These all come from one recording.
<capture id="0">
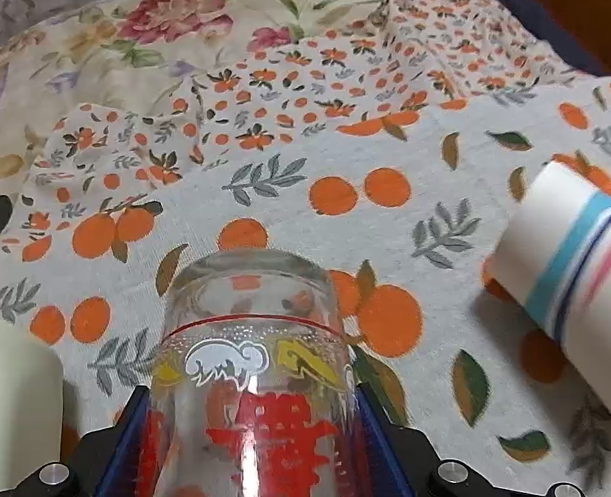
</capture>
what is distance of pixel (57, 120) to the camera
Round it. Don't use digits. Sixty-three centimetres
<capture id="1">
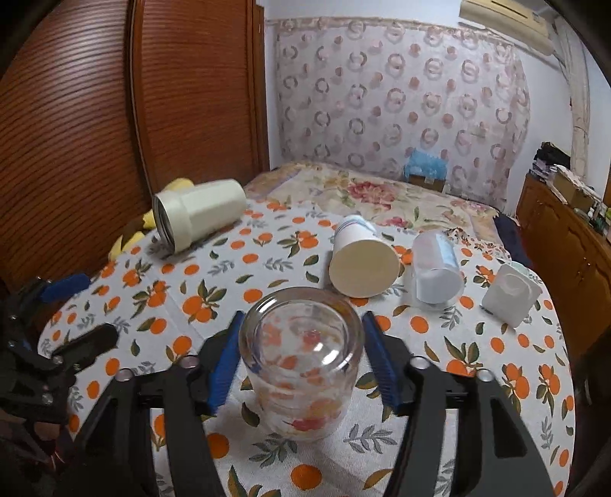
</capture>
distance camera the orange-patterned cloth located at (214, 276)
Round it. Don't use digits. Twenty-eight centimetres
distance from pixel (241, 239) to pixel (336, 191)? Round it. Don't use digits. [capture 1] Ninety-one centimetres
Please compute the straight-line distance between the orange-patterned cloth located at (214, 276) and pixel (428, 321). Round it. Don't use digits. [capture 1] Twenty-five centimetres
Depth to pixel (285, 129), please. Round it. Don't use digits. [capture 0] Fifty-eight centimetres
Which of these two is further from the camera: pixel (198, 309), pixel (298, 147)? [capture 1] Pixel (298, 147)
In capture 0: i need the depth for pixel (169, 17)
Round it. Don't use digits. Eighty-one centimetres
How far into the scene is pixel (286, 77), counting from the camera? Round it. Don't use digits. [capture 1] One hundred seventy-one centimetres
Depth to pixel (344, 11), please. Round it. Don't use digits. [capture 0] Seventy-four centimetres
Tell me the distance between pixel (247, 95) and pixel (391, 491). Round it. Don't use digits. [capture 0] Sixty-three centimetres
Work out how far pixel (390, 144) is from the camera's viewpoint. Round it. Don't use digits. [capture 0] Nineteen centimetres
